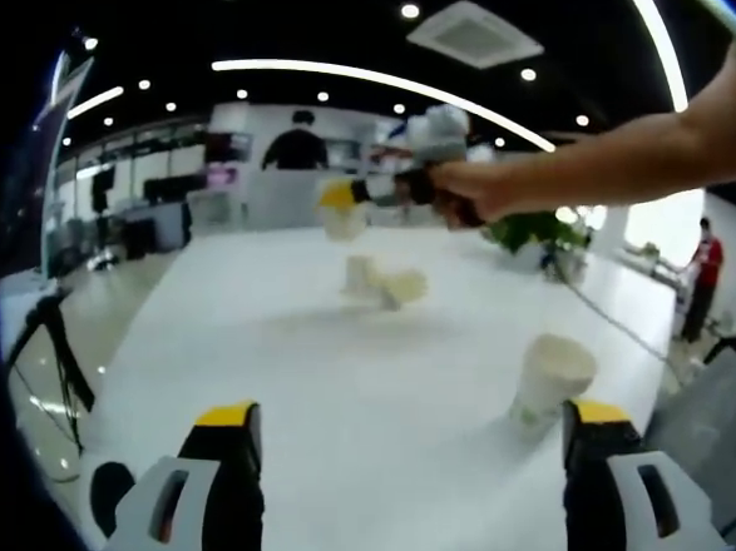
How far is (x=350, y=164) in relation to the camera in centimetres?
506.9

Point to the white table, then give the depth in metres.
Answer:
(352,398), 0.266 metres

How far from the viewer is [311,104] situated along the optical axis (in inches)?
172.88

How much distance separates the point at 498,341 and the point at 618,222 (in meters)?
5.706

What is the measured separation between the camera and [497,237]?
2.657 ft

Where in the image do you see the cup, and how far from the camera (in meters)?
(344,222), 0.344 meters

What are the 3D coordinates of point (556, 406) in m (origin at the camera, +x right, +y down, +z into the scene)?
(0.159, 0.113, 0.168)

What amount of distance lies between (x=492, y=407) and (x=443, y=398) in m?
0.058

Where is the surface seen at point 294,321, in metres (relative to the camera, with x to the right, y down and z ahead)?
(-0.119, 0.071, 0.413)

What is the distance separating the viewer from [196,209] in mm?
1629

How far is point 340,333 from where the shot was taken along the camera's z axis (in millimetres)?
389

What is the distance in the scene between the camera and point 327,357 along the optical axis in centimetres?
33.3

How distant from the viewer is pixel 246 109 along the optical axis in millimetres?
3999

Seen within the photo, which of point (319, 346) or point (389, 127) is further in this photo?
point (389, 127)

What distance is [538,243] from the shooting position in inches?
29.26

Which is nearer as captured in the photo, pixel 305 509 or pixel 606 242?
pixel 305 509

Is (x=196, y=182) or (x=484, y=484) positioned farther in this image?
(x=196, y=182)

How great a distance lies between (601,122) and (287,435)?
543.0cm

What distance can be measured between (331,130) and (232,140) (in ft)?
9.222
